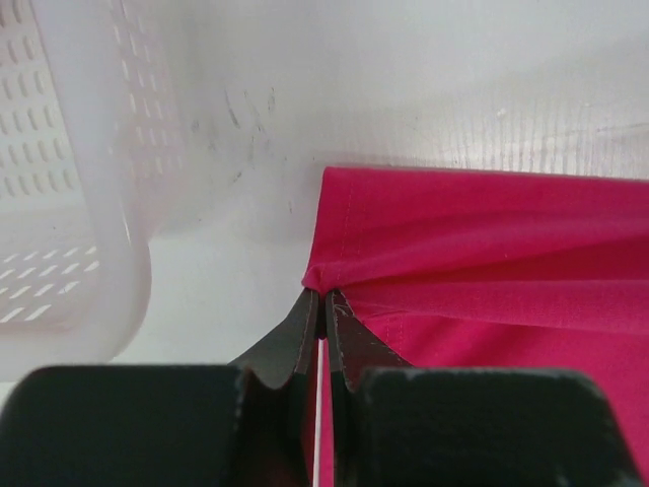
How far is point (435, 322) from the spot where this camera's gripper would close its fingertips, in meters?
0.066

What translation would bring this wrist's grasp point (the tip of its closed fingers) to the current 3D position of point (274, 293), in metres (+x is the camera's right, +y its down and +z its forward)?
(-0.028, 0.007, 0.071)

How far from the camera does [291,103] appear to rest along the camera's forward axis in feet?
0.630

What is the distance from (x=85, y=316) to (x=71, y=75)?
0.067 metres

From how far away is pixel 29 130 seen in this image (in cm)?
20.8

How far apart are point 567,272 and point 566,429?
0.166 metres

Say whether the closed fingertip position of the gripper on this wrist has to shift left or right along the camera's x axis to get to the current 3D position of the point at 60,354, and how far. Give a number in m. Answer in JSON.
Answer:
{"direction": "left", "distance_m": 0.077}

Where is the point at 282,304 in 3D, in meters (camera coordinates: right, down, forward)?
(-0.025, 0.031, 0.222)

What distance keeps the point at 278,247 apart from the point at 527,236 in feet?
0.394

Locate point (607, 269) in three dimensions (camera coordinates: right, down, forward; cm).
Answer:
(12.1, 0.8, 17.0)

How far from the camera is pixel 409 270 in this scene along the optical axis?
0.171 m

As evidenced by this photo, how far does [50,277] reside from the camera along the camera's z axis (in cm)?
15.0

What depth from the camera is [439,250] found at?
170 millimetres

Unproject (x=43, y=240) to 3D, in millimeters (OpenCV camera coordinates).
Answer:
(-143, -5, 199)

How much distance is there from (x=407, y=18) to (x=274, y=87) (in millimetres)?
68

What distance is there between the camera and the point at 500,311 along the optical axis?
0.175 metres

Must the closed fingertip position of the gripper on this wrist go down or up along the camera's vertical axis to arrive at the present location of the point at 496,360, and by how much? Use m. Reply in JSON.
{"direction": "down", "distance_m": 0.037}

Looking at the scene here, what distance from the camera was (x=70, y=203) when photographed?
21.6 centimetres

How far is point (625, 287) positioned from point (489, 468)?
0.185 m

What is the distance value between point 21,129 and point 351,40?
7.06 inches

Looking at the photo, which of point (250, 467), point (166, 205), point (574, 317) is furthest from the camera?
point (166, 205)

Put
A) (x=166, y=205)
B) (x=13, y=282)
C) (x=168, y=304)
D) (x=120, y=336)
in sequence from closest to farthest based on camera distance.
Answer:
(x=120, y=336) < (x=13, y=282) < (x=166, y=205) < (x=168, y=304)

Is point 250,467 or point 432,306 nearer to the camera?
point 250,467

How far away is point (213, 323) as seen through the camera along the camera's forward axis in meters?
0.233

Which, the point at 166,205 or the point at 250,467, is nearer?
the point at 250,467

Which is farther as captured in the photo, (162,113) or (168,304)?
(168,304)

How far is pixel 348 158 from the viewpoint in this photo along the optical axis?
195 mm
